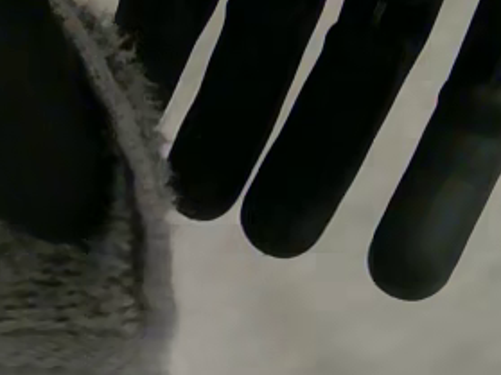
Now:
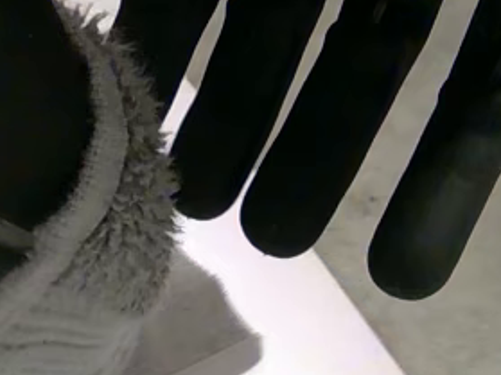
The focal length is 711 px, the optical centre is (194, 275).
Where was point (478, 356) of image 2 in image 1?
out of view
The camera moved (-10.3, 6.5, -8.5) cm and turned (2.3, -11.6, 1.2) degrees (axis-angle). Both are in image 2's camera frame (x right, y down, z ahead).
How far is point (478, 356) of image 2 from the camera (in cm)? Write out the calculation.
Match in image 1: out of view, so can't triangulate
Depth ≈ 65.7 cm
